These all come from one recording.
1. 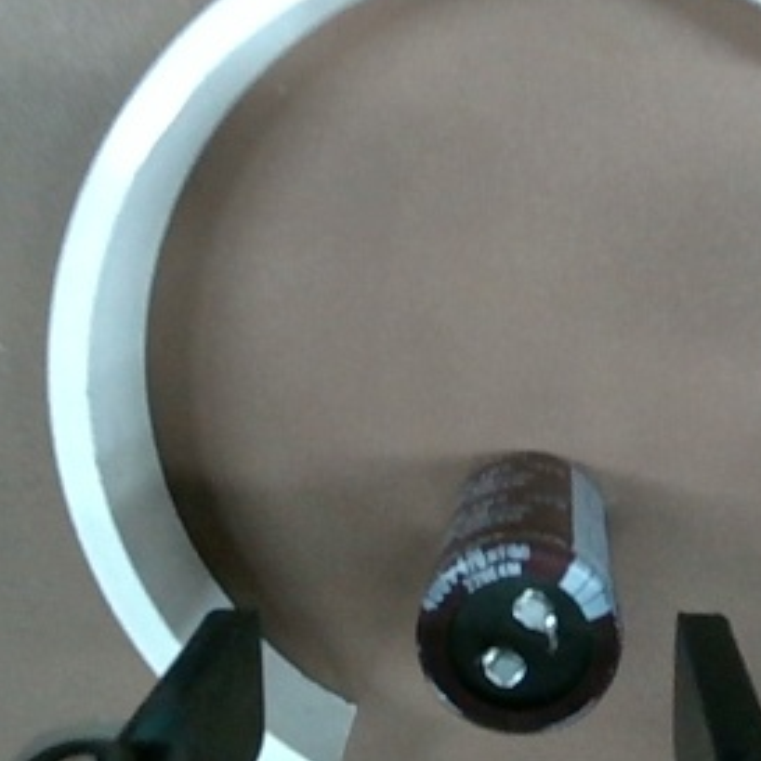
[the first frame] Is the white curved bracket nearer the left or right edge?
left
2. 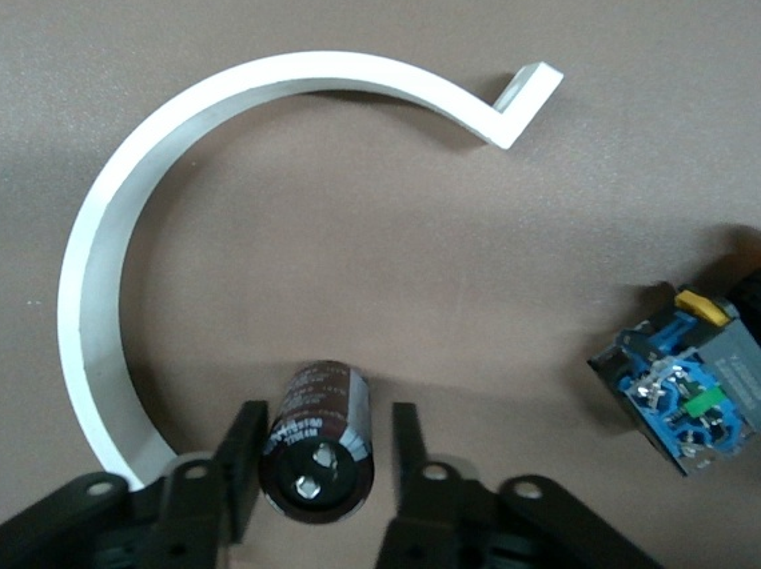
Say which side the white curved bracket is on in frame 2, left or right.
left
